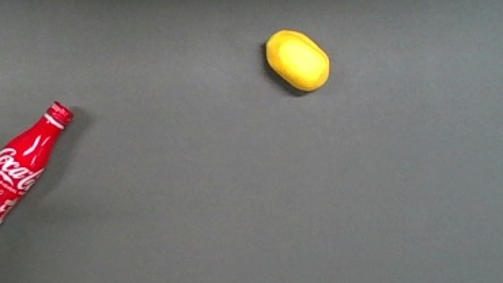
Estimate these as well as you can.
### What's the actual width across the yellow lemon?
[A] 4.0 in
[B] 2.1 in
B

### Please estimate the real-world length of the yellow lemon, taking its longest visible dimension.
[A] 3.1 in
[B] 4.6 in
A

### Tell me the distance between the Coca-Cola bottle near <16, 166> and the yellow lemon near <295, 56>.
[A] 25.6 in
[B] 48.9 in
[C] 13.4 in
C

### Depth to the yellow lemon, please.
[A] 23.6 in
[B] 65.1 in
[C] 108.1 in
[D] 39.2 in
A

